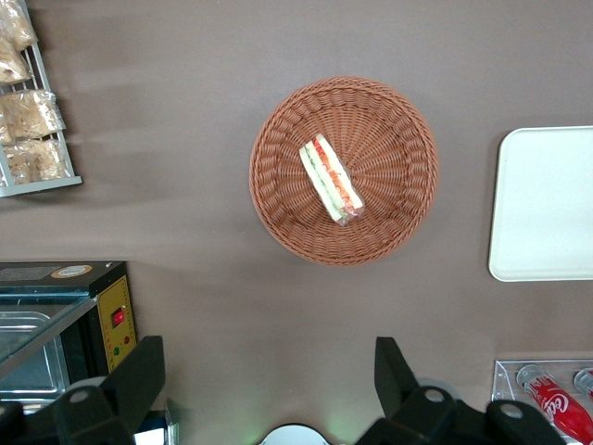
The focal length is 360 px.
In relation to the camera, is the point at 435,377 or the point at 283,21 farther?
the point at 435,377

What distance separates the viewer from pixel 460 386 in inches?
27.64

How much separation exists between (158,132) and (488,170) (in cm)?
56.1

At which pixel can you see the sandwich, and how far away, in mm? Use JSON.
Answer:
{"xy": [330, 180], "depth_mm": 526}

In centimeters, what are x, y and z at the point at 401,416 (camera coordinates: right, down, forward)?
(2.7, 5.0, 9.5)

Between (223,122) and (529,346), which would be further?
(529,346)

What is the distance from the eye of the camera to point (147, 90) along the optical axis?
591mm

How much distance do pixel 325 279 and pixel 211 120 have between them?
1.119 feet

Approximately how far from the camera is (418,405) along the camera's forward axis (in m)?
0.100

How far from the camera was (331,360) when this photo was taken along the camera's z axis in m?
0.700

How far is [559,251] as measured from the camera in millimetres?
629

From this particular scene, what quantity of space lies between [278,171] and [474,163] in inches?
12.98

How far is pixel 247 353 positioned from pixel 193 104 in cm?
47.0

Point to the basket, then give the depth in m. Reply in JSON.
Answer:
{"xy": [388, 121], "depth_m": 0.574}

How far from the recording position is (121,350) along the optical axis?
2.082 feet

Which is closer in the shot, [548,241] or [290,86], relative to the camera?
[290,86]

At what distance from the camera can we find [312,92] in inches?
20.87

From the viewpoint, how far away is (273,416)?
2.413 ft

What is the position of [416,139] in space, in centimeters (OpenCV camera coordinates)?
(18.2, -13.6, 55.6)
